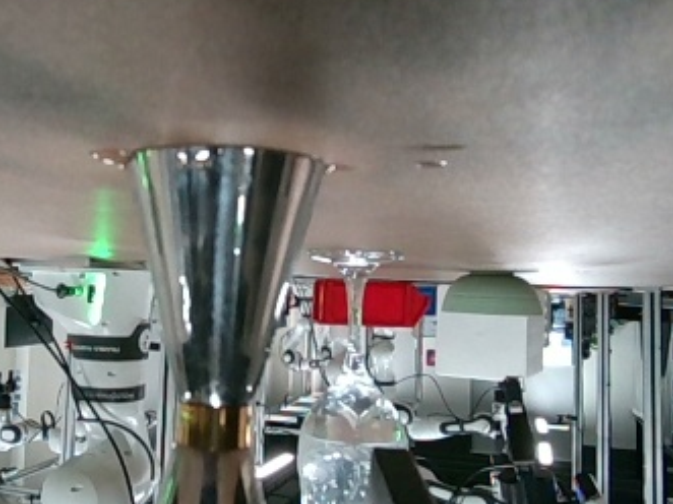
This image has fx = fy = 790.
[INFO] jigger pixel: (208, 442)
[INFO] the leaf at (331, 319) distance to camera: can't see any leaf
